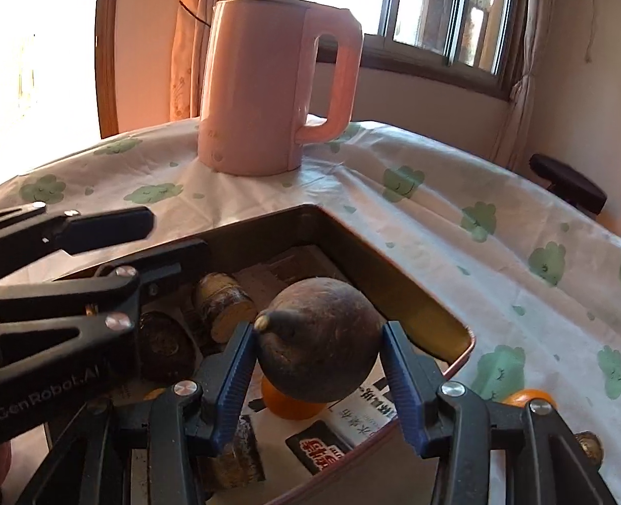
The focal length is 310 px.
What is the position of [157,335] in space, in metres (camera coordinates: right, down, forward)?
(-0.078, 0.042, 0.140)

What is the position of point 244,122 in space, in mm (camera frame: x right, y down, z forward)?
(-73, -143, 315)

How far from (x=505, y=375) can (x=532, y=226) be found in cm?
18.5

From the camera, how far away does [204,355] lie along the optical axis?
0.163 meters

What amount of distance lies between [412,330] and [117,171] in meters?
0.352

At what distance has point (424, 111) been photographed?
1.403 m

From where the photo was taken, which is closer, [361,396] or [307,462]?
[307,462]

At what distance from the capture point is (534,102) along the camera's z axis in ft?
5.409

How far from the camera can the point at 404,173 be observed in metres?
0.331

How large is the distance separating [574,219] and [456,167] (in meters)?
0.155

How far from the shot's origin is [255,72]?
284mm

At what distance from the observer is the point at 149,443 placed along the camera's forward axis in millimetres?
53

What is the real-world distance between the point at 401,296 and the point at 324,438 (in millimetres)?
93

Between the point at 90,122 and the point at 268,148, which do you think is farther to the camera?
the point at 90,122

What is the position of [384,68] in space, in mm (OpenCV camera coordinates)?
(318, -800, 1153)

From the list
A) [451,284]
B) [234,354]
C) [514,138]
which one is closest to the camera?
[234,354]

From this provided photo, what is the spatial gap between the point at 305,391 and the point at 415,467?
0.087 meters

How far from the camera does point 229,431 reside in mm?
71

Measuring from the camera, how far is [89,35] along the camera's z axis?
1.928 ft

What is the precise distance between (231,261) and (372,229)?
0.451ft

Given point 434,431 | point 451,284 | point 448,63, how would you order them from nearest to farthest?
1. point 434,431
2. point 451,284
3. point 448,63

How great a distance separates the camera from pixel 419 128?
57.55 inches

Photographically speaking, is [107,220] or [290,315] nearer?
[290,315]
